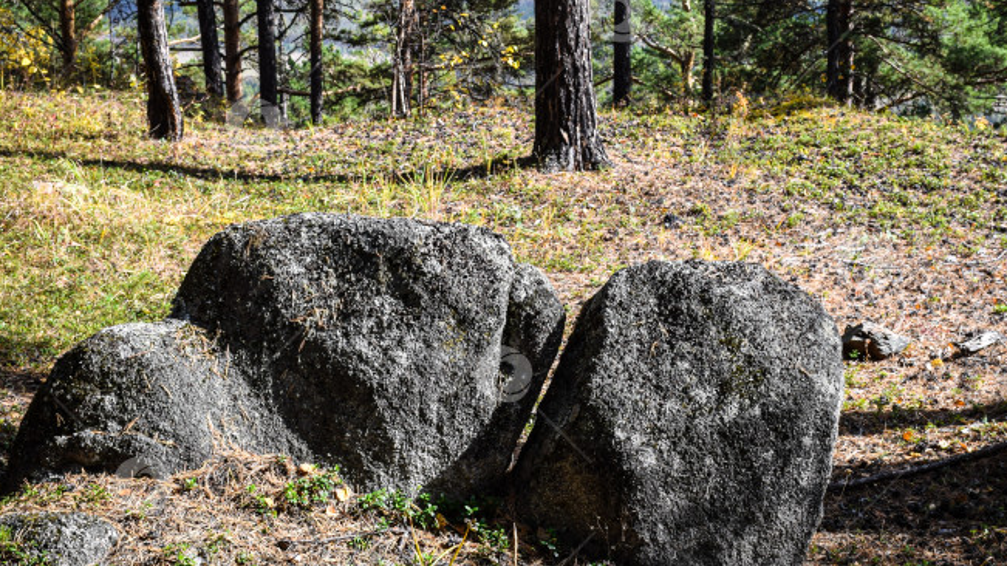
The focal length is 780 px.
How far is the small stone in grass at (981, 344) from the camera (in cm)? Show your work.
Edge pixels: (958, 352), (1000, 333)
Actual size: about 33.7 cm
Apparent size = sqrt((1000 - 958)^2 + (352 - 333)^2) = 46 px
Depth = focal length * actual size / apparent size = 780 * 33.7 / 46 = 571.4 cm
